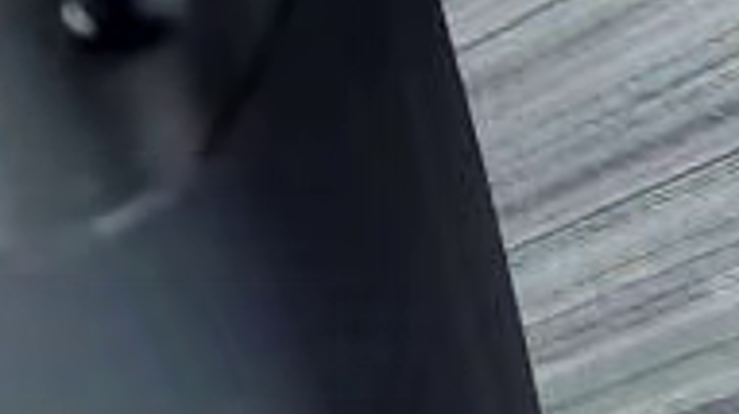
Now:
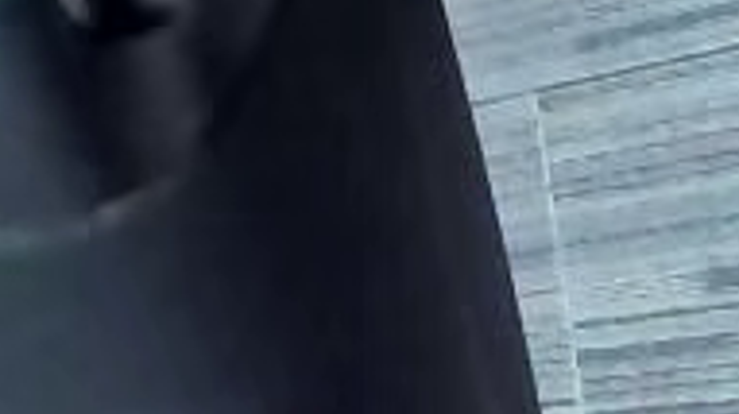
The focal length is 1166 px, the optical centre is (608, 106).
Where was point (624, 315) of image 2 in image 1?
out of view
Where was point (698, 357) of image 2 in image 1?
out of view
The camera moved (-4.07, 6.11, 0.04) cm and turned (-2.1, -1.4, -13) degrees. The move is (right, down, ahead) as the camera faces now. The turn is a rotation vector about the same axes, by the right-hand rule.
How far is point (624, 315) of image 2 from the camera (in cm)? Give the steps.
Match in image 1: out of view, so can't triangulate
Estimated depth ≈ 64.2 cm
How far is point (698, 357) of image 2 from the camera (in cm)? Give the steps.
Match in image 1: out of view, so can't triangulate
Estimated depth ≈ 62.6 cm
